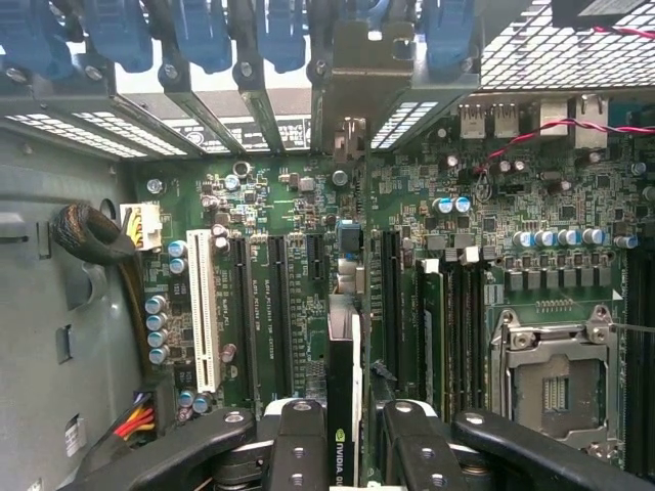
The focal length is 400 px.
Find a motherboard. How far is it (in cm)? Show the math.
Pixel: (478, 266)
Opposite edges: (147, 315), (627, 281)
Size in pixels = √((627 - 147)² + (315 - 281)²) = 481 px
Actual size ≈ 27.3 cm
Distance = focal length · actual size / size in pixels = 400 · 27.3 / 481 = 22.7 cm
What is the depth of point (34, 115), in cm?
12.1
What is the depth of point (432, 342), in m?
0.214
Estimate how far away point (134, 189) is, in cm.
21.6
